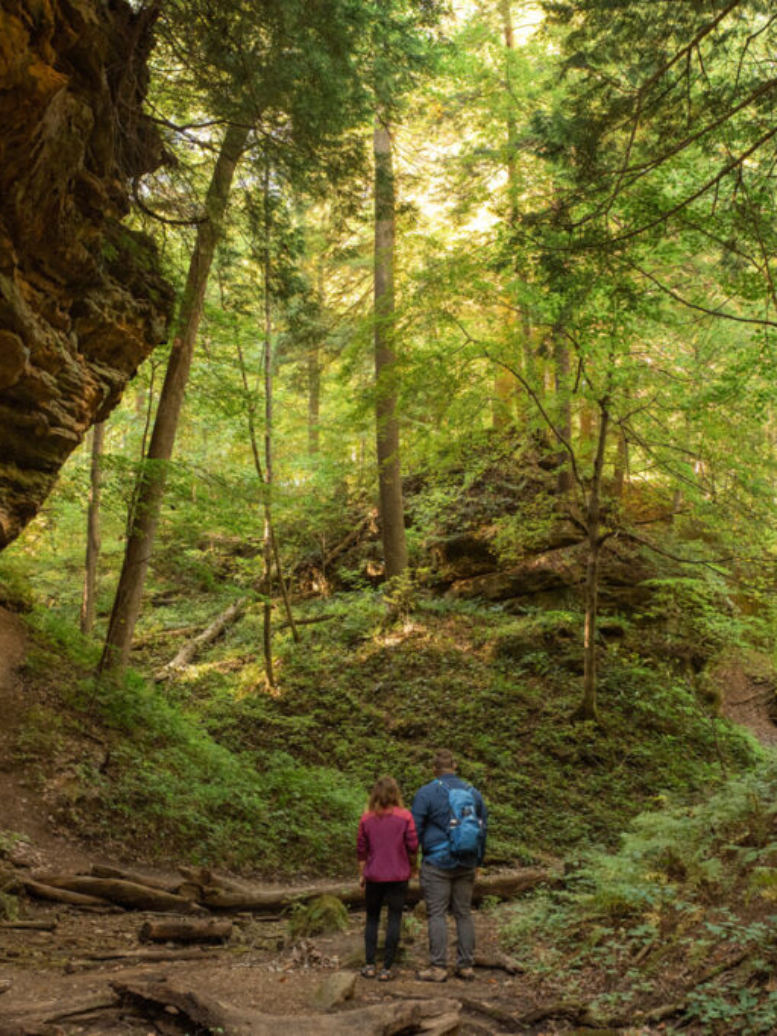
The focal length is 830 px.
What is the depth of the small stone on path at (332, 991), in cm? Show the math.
Edges: (312, 1004), (358, 975)
Physical span ≈ 37.6 cm
Span in the image = sqrt((358 - 312)^2 + (1004 - 975)^2) = 54 px
Distance from the camera = focal length * physical span / span in the image = 830 * 37.6 / 54 = 577.9 cm
